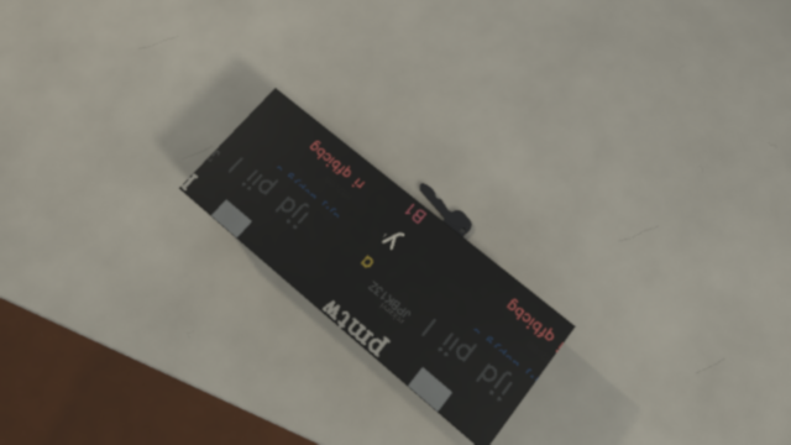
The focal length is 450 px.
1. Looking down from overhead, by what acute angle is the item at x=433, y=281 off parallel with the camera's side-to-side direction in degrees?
40
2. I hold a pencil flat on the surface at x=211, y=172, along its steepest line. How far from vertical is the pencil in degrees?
90
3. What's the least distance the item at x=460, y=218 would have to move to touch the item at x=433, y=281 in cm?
0.7
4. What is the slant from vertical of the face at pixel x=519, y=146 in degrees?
90
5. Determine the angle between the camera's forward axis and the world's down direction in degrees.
12
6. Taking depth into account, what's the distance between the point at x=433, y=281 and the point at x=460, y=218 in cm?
7.7
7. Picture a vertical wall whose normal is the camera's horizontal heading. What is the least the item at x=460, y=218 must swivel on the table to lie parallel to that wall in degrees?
50
